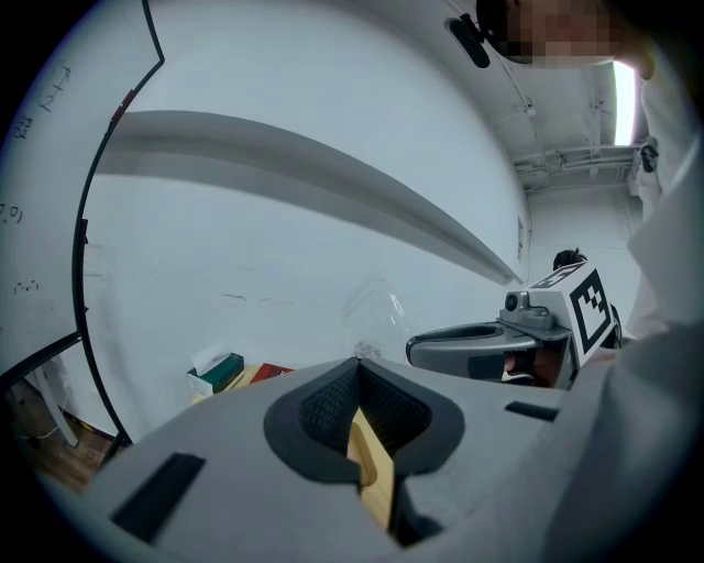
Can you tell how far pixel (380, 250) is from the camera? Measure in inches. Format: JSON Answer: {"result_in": 27.3}
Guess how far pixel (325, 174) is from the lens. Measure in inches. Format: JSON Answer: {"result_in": 21.2}
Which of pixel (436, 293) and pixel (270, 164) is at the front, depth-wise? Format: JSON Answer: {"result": "pixel (270, 164)"}
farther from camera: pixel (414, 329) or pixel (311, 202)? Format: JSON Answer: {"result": "pixel (414, 329)"}
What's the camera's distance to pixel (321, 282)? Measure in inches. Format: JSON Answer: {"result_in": 23.3}
